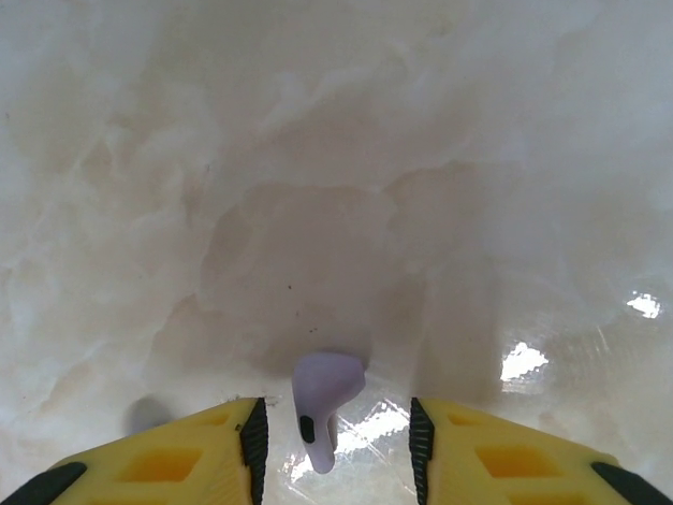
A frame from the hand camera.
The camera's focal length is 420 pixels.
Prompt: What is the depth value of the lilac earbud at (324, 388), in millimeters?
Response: 95 millimeters

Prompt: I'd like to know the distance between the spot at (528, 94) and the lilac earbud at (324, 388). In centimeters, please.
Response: 7.5 centimeters

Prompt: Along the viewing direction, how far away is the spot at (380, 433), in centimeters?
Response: 10.3 centimeters

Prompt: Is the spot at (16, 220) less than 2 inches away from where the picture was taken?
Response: no

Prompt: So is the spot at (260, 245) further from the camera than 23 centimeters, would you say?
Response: no

